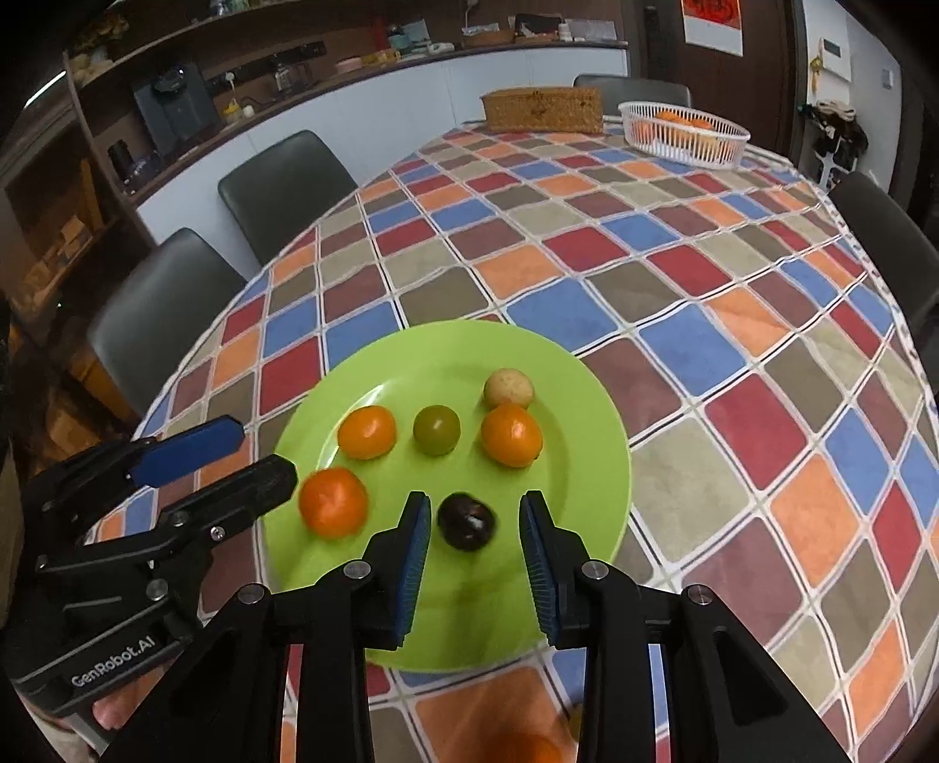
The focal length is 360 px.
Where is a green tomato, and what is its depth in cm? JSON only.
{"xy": [438, 422], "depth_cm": 20.2}
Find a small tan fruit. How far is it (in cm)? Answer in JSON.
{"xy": [506, 385], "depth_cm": 20.3}
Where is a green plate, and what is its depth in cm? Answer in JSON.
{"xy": [474, 618], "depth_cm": 15.0}
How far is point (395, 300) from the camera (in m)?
0.319
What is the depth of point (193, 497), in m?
0.084
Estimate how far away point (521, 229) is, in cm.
35.4
